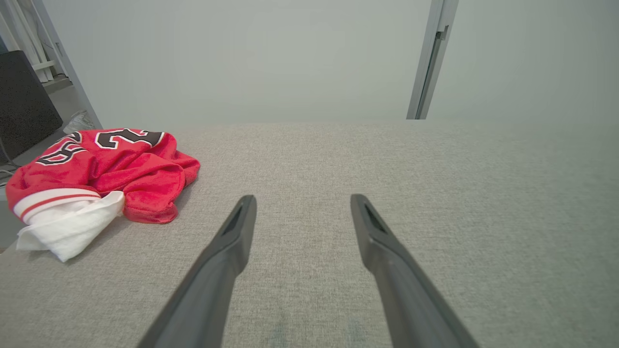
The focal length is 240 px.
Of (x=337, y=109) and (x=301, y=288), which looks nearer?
(x=301, y=288)

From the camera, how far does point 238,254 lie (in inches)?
3.08

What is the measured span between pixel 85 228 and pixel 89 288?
5.3cm

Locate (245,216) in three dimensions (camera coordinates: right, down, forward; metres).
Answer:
(-0.023, 0.011, 0.087)

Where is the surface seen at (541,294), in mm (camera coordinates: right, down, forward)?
(169, 80, 163)

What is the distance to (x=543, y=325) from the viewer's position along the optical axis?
14.9 centimetres

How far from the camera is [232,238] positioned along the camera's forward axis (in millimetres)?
77

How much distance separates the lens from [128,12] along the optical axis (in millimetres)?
560

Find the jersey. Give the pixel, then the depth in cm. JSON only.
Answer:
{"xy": [107, 169], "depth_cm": 26.1}

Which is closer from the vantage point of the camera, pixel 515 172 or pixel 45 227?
pixel 45 227

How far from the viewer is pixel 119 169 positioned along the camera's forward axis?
0.264 metres

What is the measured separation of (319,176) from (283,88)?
0.491 metres

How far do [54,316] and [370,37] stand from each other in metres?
0.739

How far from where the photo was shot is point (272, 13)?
1.879 ft

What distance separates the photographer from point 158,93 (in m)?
0.682

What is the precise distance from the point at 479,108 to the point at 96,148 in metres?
0.914

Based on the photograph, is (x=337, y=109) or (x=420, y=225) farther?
(x=337, y=109)

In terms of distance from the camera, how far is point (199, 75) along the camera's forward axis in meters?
0.657
